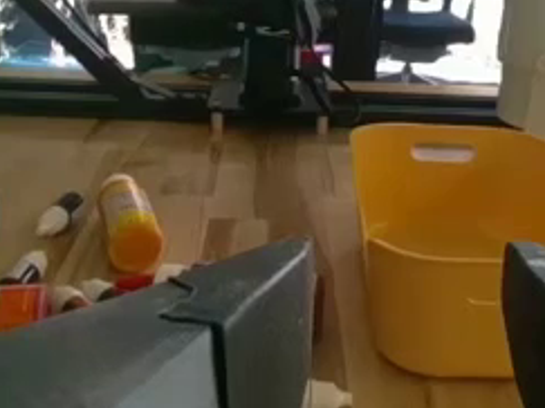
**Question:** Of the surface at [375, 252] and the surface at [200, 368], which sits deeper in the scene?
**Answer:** the surface at [375, 252]

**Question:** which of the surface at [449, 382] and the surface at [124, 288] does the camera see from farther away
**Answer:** the surface at [124, 288]

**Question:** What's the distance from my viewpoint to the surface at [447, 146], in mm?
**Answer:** 526 mm

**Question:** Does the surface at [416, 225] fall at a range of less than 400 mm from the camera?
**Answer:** no

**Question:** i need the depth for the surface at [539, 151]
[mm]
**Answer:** 512 mm

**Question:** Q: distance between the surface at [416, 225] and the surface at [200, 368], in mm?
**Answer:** 488 mm

